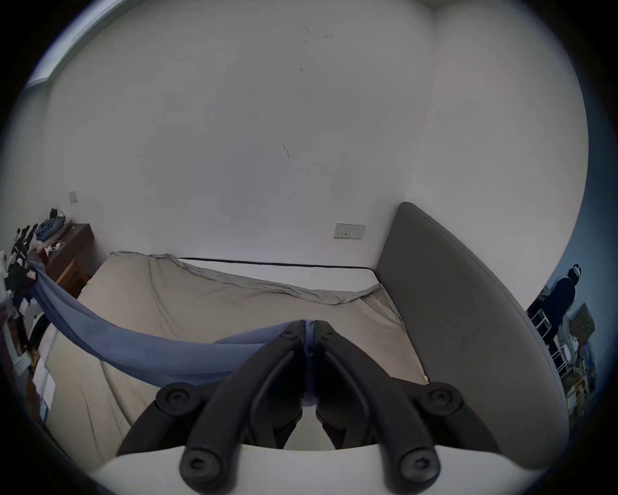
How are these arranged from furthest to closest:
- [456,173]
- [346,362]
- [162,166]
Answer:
[162,166], [456,173], [346,362]

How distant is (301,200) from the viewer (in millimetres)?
897

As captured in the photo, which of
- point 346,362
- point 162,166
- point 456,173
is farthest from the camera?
point 162,166

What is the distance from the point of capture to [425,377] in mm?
556

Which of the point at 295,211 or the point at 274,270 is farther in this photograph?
the point at 274,270

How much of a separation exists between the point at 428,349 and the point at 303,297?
2.130ft

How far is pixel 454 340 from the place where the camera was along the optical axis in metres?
0.469

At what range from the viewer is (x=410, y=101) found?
605 mm

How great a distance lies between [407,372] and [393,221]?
0.794 meters

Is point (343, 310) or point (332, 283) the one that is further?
point (332, 283)

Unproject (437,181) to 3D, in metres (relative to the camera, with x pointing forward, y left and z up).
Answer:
(0.708, -0.626, 0.322)

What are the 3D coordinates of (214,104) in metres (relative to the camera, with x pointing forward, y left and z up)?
(0.573, 0.418, 0.633)

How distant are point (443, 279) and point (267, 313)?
2.527ft

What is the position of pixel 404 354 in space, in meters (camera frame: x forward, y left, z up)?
(0.672, -0.434, -0.484)

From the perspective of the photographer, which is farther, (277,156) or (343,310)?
(343,310)

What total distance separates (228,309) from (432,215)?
1.072 m

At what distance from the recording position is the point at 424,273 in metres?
0.705

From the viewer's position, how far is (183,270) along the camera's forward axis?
0.917 m

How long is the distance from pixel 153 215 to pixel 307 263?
1012 mm

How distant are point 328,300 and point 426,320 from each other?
48.9 centimetres

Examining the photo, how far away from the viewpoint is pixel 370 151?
0.767m

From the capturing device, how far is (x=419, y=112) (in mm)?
633

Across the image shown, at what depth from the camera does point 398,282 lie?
90.1cm
